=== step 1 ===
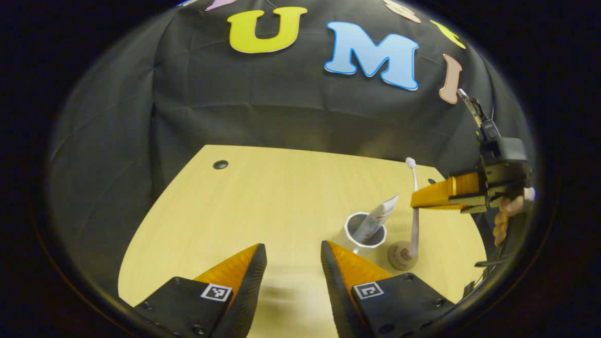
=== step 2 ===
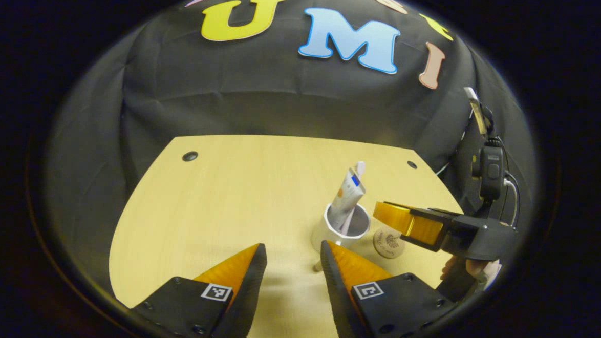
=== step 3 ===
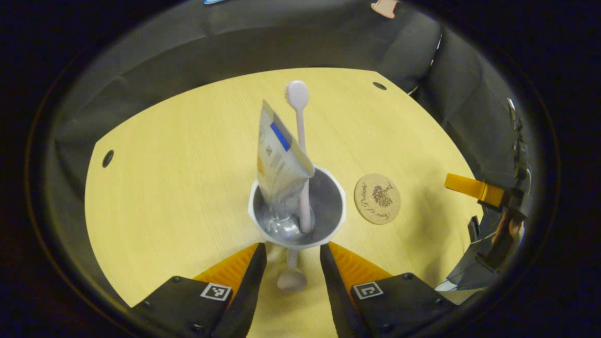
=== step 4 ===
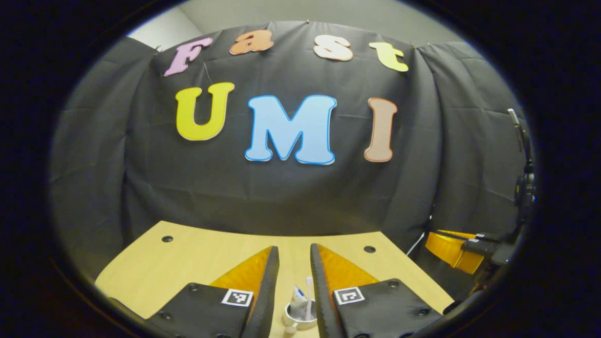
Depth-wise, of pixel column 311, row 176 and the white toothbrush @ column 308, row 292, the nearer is the white toothbrush @ column 308, row 292.
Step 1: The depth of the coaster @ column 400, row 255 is 11.2 in.
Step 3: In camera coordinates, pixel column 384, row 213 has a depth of 9.1 in.
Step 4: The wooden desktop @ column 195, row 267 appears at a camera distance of 12.9 in.
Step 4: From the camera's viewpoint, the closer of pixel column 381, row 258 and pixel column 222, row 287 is pixel column 222, row 287.
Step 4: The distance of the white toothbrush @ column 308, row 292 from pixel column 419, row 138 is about 34.2 in.
